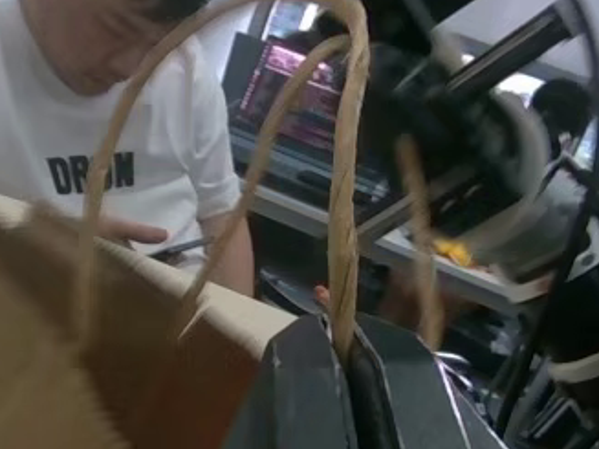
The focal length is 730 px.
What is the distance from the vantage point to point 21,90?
0.84 meters

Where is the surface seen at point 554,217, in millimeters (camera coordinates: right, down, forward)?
(110, -3, 321)

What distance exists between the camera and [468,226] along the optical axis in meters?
0.31

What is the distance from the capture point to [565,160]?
32.1cm

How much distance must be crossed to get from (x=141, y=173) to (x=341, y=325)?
2.863 ft

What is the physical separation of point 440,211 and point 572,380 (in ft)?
0.42

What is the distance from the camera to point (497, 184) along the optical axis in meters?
0.29

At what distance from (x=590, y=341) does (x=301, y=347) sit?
31.1cm

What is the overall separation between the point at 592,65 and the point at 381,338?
0.846 feet

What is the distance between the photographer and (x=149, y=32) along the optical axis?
32.30 inches

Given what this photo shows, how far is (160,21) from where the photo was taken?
81.5 cm

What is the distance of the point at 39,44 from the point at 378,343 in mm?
851

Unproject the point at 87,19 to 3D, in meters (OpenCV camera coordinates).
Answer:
(-0.238, -0.228, 0.808)

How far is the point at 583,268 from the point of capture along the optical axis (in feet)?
1.11

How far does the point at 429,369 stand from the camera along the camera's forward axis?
0.246ft

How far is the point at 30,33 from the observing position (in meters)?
0.84

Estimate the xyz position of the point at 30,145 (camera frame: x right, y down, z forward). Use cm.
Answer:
(-31.9, -9.3, 84.2)
